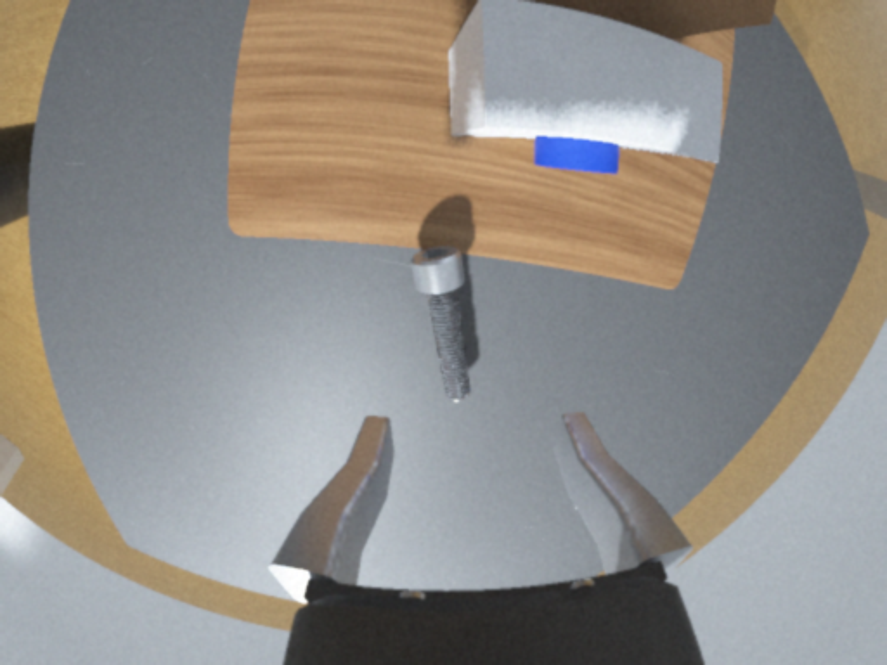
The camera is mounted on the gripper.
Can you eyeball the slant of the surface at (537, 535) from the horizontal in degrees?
0

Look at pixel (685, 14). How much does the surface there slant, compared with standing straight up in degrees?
0

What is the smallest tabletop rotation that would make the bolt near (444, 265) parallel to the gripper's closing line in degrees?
82

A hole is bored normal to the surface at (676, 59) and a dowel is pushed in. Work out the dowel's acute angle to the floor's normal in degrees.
0

